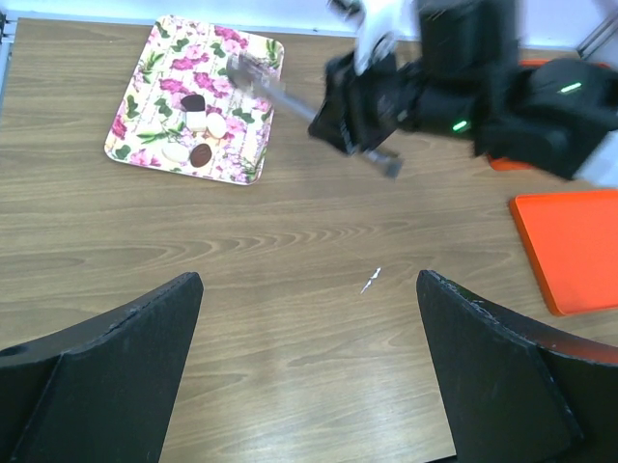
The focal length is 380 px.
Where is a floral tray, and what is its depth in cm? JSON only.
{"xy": [183, 60], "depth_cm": 59.8}
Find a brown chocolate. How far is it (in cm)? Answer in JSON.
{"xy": [194, 103], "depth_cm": 54.9}
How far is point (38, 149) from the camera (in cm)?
49.3
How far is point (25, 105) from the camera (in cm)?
51.4
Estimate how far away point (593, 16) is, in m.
0.809
